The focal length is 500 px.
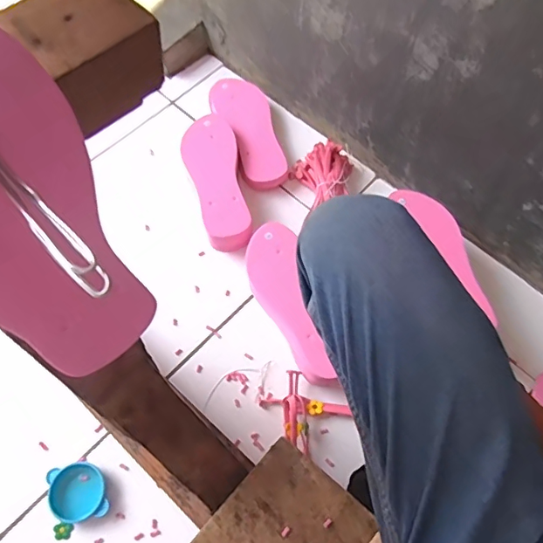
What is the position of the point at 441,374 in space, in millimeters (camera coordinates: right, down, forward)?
(133, 80, 392)

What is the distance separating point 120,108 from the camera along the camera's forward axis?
24.2 centimetres

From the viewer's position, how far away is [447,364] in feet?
1.290

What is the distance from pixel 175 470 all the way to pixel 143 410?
0.282 feet

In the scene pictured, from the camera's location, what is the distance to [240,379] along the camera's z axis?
2.367 ft

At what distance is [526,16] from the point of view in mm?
541

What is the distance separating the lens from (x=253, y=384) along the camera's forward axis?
717 mm

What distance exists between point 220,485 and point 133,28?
48.3cm

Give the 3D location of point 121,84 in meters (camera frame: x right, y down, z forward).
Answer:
(-0.070, -0.088, 0.236)

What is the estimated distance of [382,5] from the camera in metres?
0.661

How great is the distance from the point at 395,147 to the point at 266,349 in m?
0.388

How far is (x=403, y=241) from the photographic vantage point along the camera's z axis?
41.3 cm

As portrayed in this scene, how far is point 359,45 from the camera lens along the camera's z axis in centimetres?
73.3

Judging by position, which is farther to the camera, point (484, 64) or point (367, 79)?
point (367, 79)

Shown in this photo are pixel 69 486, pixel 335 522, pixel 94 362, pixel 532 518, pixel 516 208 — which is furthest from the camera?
pixel 516 208

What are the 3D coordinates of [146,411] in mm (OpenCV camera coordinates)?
(-121, 135, 484)

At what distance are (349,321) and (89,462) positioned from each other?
447 mm

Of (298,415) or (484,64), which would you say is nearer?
(484,64)

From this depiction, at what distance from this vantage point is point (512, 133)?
2.113 ft

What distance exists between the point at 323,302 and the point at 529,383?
46.5cm

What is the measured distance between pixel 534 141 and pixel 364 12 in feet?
0.935

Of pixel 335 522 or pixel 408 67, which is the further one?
pixel 408 67

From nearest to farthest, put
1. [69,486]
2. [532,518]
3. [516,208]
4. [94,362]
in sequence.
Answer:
[94,362], [532,518], [69,486], [516,208]
